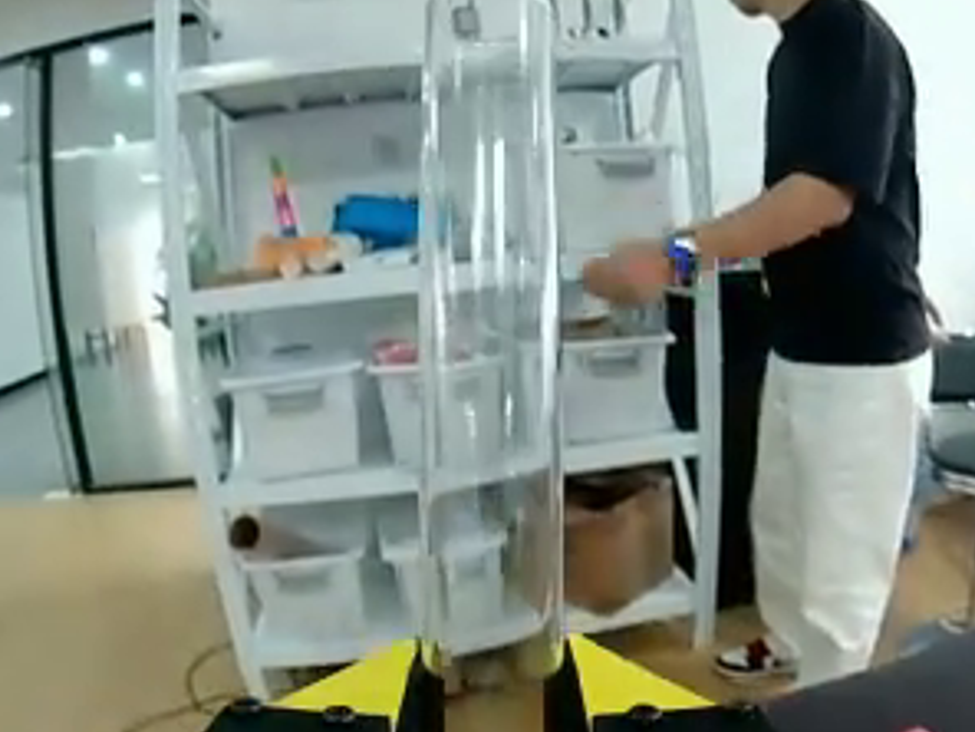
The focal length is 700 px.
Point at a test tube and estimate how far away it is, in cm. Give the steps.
Position in the image: (485, 183)
Opposite edges: (423, 540), (558, 540)
Size in the image = 558 - 423 = 135 px
Physical size ≈ 1.9 cm
Depth = focal length * physical size / size in the image = 700 * 1.9 / 135 = 9.9 cm
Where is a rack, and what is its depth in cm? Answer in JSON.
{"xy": [340, 117], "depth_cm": 172.4}
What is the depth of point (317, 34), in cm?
173.6
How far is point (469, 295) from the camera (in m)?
0.10
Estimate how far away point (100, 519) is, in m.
2.75
